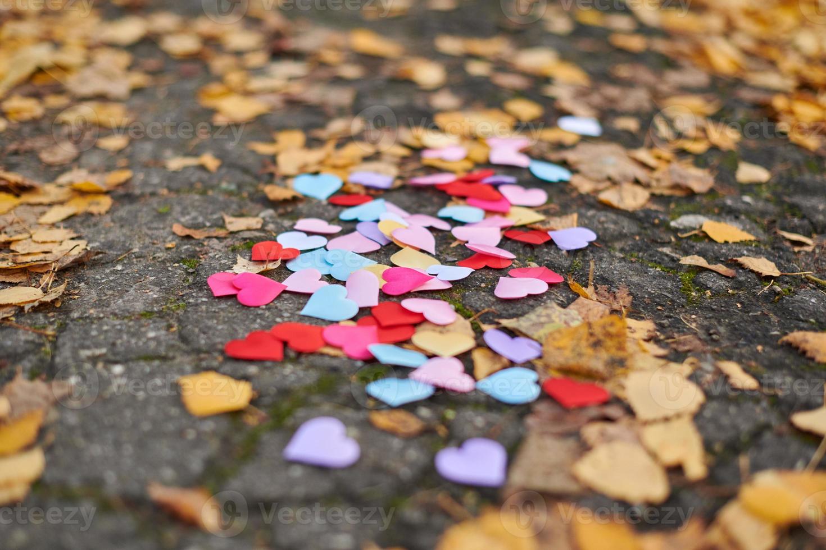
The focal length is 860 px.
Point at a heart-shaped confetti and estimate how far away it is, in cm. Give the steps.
Location: (323, 444)
Edge pixels: (289, 442), (360, 449)
Size in the image = √((360 − 289)² + (449 − 442)²) = 71 px
Actual size ≈ 3.0 cm
Distance = focal length × actual size ÷ size in the image = 860 × 3.0 ÷ 71 = 36.3 cm
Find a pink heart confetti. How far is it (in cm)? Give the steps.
Location: (444, 374)
Edge pixels: (416, 369), (475, 382)
Size in the image = √((475 − 416)² + (382 − 369)²) = 60 px
Actual size ≈ 2.8 cm
Distance = focal length × actual size ÷ size in the image = 860 × 2.8 ÷ 60 = 40.1 cm
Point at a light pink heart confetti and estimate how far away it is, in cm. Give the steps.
Location: (431, 309)
Edge pixels: (402, 300), (455, 317)
Size in the image = √((455 − 402)² + (317 − 300)²) = 56 px
Actual size ≈ 2.9 cm
Distance = focal length × actual size ÷ size in the image = 860 × 2.9 ÷ 56 = 44.5 cm
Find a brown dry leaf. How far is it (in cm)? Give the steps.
Location: (623, 472)
Edge pixels: (578, 460), (667, 486)
Size in the image = √((667 − 578)² + (486 − 460)²) = 93 px
Actual size ≈ 3.9 cm
Distance = focal length × actual size ÷ size in the image = 860 × 3.9 ÷ 93 = 36.1 cm
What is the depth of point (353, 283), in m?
0.459
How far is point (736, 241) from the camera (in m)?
0.532
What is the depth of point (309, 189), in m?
0.572
